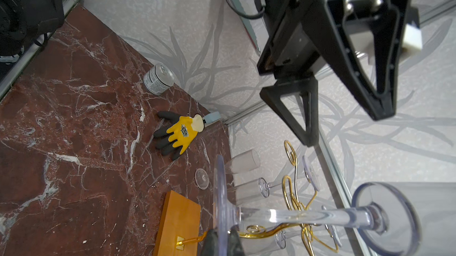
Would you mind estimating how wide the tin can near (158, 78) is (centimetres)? 9.3 centimetres wide.
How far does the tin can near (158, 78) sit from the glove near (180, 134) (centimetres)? 16.9 centimetres
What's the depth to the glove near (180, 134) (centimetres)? That's 58.3 centimetres.
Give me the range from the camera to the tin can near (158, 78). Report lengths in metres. 0.548 metres, roughly.
